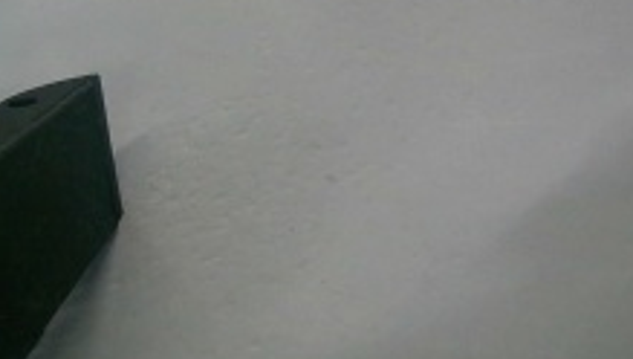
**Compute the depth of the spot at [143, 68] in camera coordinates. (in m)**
0.109 meters

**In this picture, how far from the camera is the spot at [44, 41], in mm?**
112 millimeters

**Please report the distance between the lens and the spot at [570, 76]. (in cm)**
10.3 centimeters

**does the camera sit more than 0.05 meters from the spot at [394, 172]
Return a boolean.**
true

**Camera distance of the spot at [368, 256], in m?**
0.096 meters

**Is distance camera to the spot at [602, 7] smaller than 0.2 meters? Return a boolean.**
true

